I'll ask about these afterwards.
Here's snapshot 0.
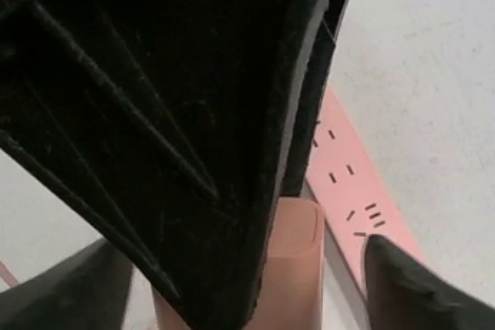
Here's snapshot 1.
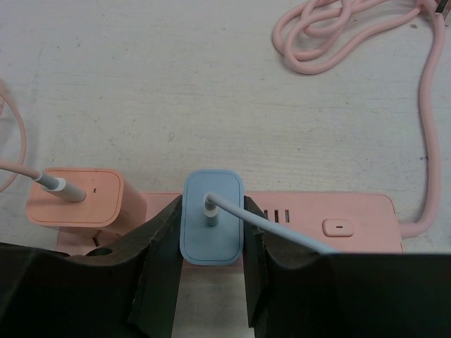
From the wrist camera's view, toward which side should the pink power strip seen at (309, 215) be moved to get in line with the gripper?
Left
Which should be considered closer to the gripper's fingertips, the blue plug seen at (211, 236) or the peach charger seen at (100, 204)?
The blue plug
